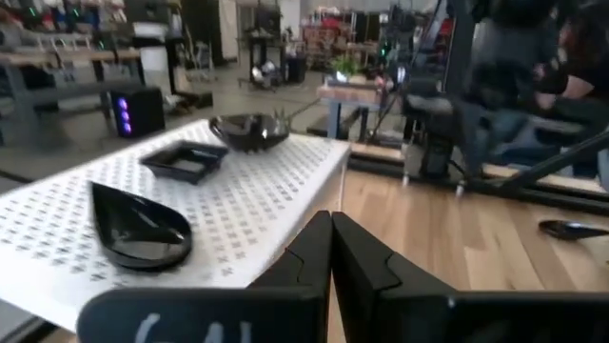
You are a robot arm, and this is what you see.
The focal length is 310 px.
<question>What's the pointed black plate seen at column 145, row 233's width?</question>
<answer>63 mm</answer>
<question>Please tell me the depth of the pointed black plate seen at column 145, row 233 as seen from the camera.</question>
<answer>198 mm</answer>
